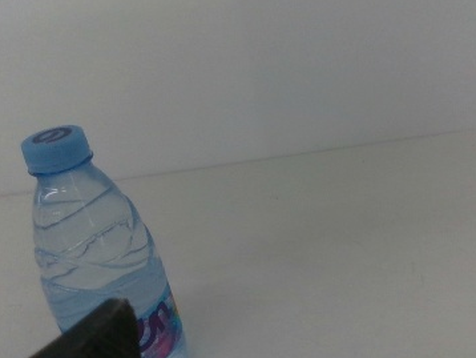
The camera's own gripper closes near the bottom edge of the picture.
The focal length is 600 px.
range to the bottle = 31.6 centimetres.
